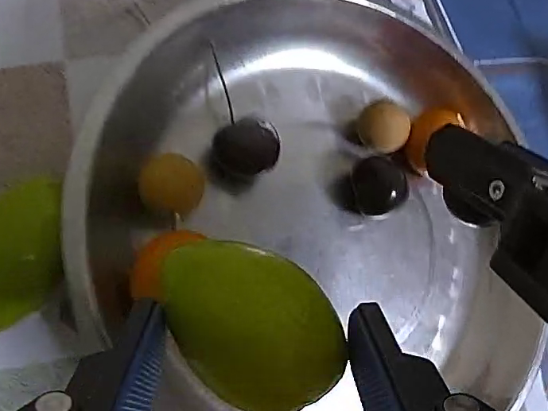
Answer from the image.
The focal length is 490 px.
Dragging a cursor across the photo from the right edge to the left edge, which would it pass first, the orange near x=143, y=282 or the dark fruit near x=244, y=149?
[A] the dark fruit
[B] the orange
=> [A] the dark fruit
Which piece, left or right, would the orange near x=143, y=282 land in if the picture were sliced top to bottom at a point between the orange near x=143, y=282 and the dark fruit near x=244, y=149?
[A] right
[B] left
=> [B] left
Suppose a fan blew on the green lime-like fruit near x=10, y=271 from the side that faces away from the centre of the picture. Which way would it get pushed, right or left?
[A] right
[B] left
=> [A] right
